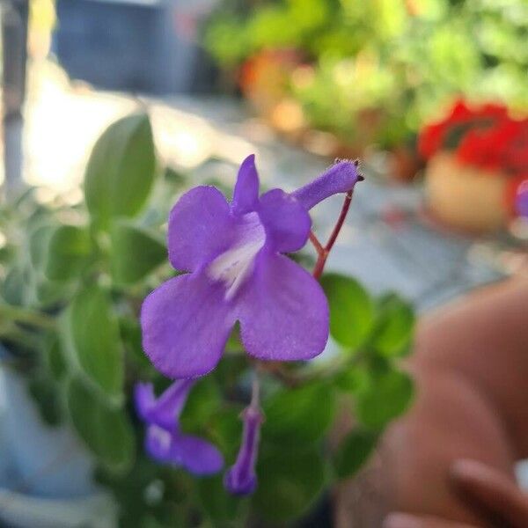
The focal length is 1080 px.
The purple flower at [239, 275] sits 15.7cm from the camera.
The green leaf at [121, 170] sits 21.9cm from the camera.
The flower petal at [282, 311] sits 15.2cm from the camera.
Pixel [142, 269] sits 20.4cm from the camera.
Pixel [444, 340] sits 30.7cm from the camera.
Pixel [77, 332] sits 21.2cm from the camera.
